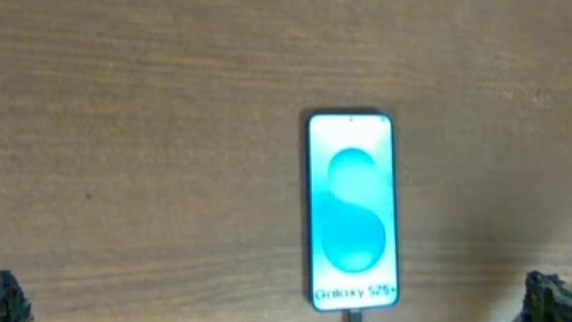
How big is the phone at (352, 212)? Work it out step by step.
Actual size ≈ 15.8 cm
Edge pixels: (350, 113), (354, 308)
Size in pixels = sqrt((354 - 350)^2 + (308 - 113)^2) = 195 px
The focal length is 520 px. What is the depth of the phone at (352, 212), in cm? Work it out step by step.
Depth = focal length * actual size / size in pixels = 520 * 15.8 / 195 = 42.1 cm
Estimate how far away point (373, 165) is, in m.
0.437
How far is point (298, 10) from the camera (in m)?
0.447
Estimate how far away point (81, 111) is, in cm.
39.5
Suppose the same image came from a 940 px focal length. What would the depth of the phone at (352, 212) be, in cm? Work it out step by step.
Depth = focal length * actual size / size in pixels = 940 * 15.8 / 195 = 76.2 cm
